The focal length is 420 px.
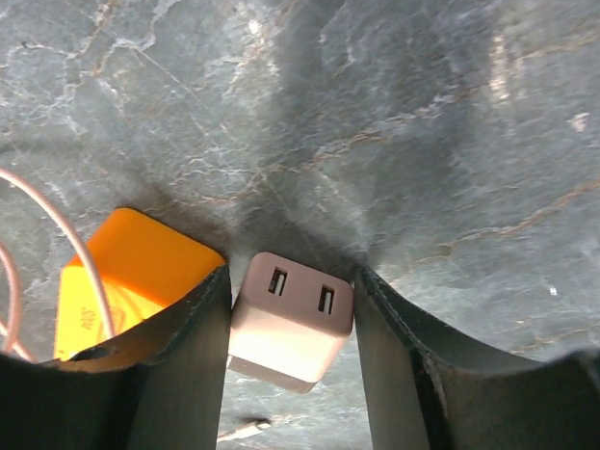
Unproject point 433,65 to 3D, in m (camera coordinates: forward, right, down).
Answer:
(0.101, 0.033, -0.039)

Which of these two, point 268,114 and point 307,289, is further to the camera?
point 307,289

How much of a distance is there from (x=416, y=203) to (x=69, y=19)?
0.111m

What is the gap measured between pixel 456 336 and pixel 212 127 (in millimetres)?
88

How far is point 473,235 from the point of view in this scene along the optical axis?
5.14 inches

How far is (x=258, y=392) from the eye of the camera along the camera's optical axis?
224mm

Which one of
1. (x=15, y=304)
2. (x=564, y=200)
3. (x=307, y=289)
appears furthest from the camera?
(x=15, y=304)

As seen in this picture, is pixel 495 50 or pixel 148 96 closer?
pixel 495 50

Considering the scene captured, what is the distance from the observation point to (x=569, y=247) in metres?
0.126

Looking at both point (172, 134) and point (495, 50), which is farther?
point (172, 134)

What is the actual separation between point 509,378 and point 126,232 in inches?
5.29

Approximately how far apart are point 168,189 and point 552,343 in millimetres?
151

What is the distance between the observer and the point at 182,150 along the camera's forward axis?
0.133 meters

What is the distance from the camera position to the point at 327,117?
0.115 meters

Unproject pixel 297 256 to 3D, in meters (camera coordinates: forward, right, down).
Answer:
(0.152, -0.001, 0.012)

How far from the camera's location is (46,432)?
0.142ft

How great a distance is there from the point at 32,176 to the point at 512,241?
0.170 m

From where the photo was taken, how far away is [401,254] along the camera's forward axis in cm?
14.2

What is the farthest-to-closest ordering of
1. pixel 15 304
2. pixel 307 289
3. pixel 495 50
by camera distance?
pixel 15 304 > pixel 307 289 > pixel 495 50

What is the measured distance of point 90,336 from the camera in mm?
150

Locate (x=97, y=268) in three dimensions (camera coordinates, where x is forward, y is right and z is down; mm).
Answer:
(136, -67, 14)

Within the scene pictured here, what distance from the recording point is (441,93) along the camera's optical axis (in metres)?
0.105
